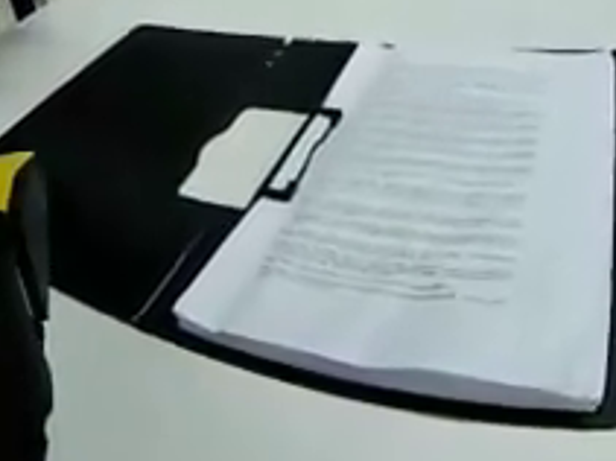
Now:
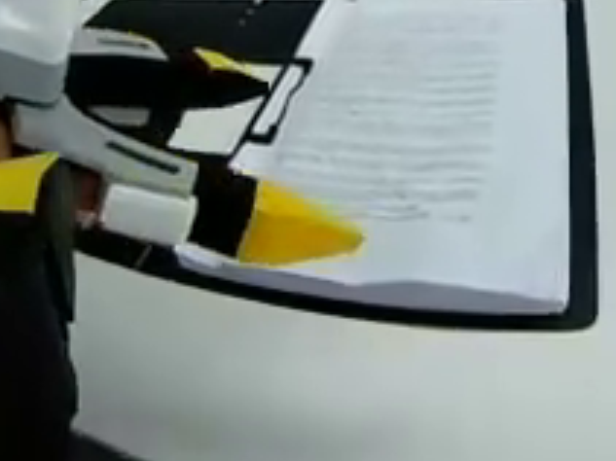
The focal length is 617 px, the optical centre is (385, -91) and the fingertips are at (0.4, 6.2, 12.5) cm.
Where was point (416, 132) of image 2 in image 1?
[446, 200]
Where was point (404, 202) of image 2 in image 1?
[429, 279]
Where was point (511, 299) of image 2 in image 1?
[541, 395]
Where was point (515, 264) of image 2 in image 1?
[547, 354]
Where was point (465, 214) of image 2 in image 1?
[496, 296]
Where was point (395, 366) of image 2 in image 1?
[412, 456]
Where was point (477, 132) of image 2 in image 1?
[512, 204]
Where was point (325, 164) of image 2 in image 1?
[346, 230]
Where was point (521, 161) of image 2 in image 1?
[559, 239]
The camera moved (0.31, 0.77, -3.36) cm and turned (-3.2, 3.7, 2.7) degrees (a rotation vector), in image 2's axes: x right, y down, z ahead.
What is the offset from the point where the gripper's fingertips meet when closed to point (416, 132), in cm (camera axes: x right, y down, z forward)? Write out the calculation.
Same point in image 1: (446, 200)
Lens distortion: too large to triangulate
Depth ≈ 37.5 cm
Right of the camera ≈ 1.9 cm
Down from the camera ≈ 14.2 cm
From the fingertips = (right, down, depth) - fingertips = (1.9, 14.2, 37.5) - (0.4, 6.2, 12.5) = (1.5, 8.0, 25.0) cm
If I closed now, would that point be between the fingertips? no
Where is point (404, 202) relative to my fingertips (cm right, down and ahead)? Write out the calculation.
Same point in image 1: (429, 279)
Lens distortion: too large to triangulate
Depth ≈ 31.9 cm
Right of the camera ≈ 1.0 cm
Down from the camera ≈ 16.5 cm
From the fingertips = (right, down, depth) - fingertips = (1.0, 16.5, 31.9) - (0.4, 6.2, 12.5) = (0.6, 10.3, 19.4) cm
If I closed now, would that point be between the fingertips? no
